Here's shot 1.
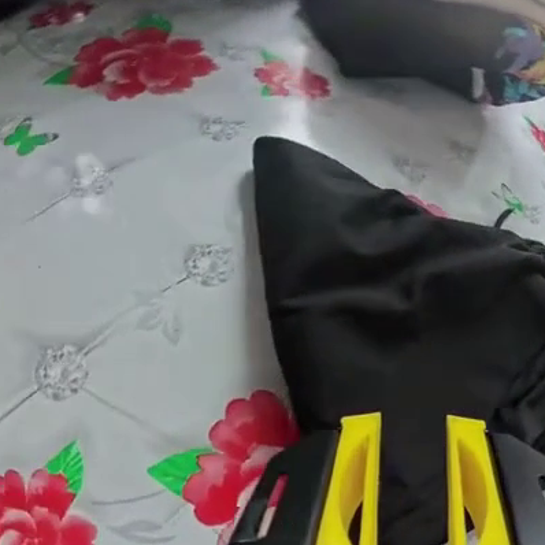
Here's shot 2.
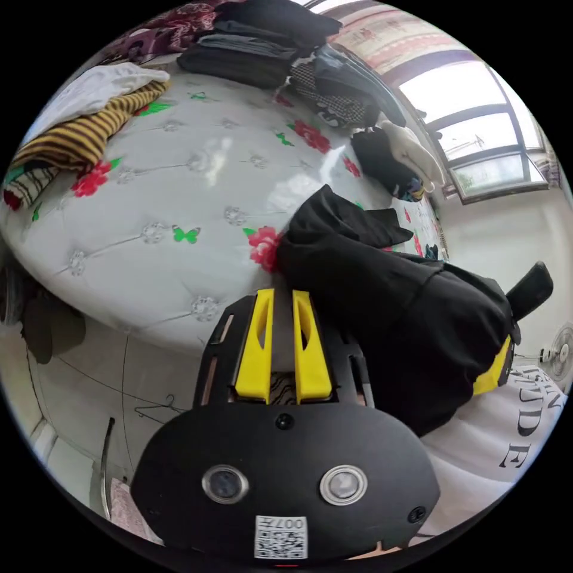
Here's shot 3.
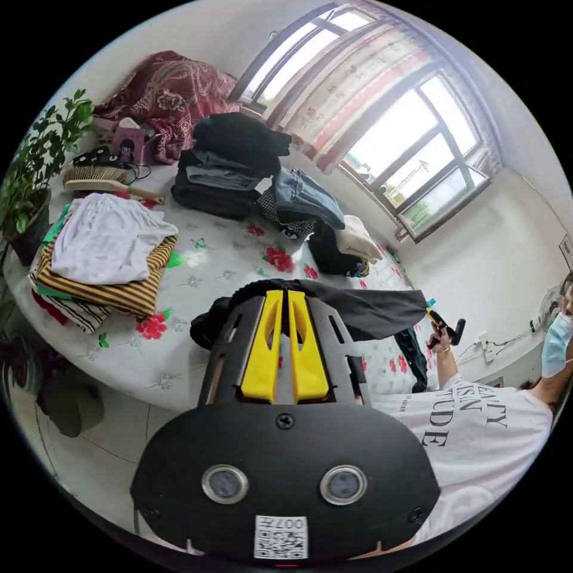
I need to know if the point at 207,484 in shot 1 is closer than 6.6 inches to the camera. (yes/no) no
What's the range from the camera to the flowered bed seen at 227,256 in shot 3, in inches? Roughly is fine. 23
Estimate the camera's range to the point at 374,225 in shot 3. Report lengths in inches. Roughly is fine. 81
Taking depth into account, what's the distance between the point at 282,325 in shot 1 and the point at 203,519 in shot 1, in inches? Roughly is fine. 6
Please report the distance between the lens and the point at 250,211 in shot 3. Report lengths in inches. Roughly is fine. 28
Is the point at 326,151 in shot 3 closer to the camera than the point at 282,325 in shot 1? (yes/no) no
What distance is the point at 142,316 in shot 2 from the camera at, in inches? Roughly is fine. 6
